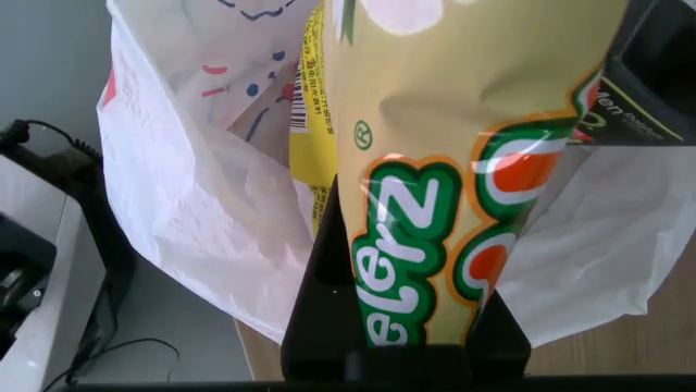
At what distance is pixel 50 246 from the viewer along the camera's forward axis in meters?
0.625

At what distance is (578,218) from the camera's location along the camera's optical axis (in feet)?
0.581

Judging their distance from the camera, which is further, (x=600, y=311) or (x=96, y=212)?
(x=96, y=212)

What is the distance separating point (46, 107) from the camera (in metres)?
0.750

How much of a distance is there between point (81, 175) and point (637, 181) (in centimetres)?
87.6

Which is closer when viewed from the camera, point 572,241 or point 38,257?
point 572,241

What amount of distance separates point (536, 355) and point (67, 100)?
0.948m

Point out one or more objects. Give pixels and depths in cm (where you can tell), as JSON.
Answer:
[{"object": "snack bag", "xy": [436, 218]}, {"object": "shopping bag", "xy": [186, 218]}, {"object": "yellow packet", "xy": [308, 120], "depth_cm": 11.7}]

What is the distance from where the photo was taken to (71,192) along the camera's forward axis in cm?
63.6

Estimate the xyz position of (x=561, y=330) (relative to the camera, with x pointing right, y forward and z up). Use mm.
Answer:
(99, 163, -63)

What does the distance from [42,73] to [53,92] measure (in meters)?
0.041

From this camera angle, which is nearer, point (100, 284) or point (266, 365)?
point (266, 365)

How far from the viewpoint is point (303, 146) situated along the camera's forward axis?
0.123m

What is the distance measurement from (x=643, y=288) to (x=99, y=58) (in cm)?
95.6

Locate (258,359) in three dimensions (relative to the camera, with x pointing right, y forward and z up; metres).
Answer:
(-0.053, 0.210, -0.098)

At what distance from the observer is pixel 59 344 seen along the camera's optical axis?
0.657 meters

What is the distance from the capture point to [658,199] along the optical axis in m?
0.155

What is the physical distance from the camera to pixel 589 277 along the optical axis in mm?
164
